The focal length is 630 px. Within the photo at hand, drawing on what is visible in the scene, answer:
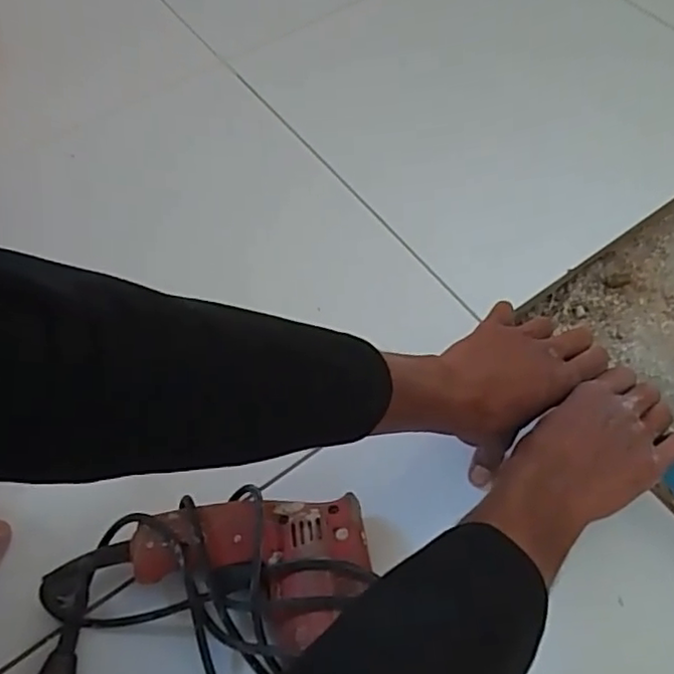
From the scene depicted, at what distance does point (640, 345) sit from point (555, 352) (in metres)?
0.222

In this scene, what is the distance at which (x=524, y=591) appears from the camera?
0.944 feet

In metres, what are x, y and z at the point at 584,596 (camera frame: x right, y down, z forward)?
(0.185, 0.192, 0.466)

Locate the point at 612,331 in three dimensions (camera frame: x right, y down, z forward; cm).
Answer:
(28.8, -0.6, 64.5)

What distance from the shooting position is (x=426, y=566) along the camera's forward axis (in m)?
0.288

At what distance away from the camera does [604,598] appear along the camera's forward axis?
465mm

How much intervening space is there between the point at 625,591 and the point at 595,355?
177 millimetres

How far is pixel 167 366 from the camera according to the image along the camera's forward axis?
9.99 inches

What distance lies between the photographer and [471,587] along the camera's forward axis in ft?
0.921

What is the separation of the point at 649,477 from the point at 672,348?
0.267 meters

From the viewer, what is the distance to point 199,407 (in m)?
0.278

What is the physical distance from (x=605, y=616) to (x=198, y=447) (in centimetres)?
34.8

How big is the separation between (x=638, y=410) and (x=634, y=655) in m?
0.178

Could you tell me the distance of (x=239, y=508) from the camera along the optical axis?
19.07 inches

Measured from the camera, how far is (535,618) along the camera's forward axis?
0.289 metres

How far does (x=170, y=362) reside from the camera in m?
0.253

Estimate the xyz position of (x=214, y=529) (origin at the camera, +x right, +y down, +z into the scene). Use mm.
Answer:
(-88, 141, 472)
